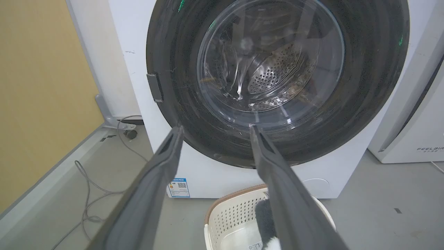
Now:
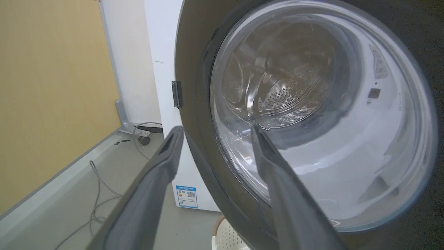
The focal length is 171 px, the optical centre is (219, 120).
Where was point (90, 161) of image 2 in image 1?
[75, 161]
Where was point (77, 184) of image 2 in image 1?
[65, 186]
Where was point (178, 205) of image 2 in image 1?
[170, 196]
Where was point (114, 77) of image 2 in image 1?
[90, 70]
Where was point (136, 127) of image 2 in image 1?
[120, 121]
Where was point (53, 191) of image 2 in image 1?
[40, 195]
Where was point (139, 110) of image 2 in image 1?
[122, 103]
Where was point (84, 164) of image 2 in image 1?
[69, 165]
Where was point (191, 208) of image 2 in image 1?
[184, 197]
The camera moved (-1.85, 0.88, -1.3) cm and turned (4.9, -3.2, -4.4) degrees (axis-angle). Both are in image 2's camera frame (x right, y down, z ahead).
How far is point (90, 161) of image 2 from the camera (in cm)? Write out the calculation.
Same point in image 1: (75, 161)
Lens distortion: too large to triangulate
Estimated depth ≈ 88.2 cm
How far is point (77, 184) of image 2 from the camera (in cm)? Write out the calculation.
Same point in image 1: (65, 186)
Lens distortion: too large to triangulate
Estimated depth ≈ 76.0 cm
